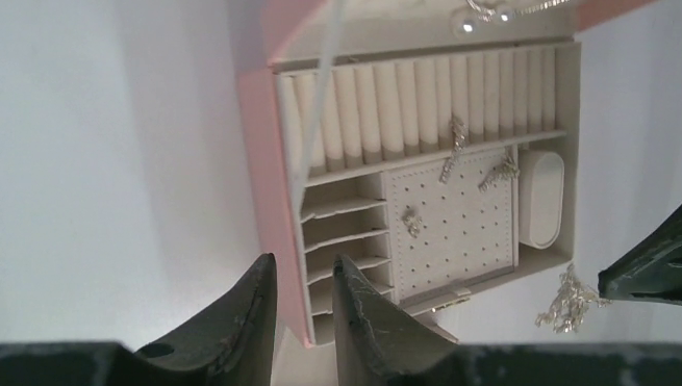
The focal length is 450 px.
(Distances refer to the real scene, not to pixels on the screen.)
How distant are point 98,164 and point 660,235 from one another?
0.33m

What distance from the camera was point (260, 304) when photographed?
0.10m

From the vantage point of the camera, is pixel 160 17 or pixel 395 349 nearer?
pixel 395 349

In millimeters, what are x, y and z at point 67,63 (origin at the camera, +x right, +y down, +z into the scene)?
(-165, -78, 259)

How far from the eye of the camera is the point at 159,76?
283 millimetres

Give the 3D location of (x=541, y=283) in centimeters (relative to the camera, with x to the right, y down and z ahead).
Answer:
(21.0, 9.5, 48.0)

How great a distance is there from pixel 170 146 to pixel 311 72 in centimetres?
11.2

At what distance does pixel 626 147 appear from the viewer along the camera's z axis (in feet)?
1.64

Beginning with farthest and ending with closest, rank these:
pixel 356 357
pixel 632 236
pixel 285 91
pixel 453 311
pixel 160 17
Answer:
pixel 632 236
pixel 453 311
pixel 160 17
pixel 285 91
pixel 356 357

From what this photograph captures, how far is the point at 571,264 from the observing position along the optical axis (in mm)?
494

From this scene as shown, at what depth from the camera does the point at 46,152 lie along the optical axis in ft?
0.86

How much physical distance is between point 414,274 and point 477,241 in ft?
0.18

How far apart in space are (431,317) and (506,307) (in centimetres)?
9.5

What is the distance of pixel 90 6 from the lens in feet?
0.85

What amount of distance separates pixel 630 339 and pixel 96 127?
635 mm

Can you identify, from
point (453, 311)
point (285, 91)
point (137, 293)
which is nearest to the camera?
point (285, 91)

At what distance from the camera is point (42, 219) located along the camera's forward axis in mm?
265

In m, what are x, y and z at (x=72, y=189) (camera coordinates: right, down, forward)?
(-0.171, -0.002, 0.271)

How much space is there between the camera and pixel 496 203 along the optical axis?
0.33m

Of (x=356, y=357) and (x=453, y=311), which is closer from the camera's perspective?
(x=356, y=357)

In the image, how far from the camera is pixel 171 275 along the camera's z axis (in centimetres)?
30.7

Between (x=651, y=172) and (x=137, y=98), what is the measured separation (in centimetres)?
54.0

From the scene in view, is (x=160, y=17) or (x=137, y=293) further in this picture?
(x=137, y=293)
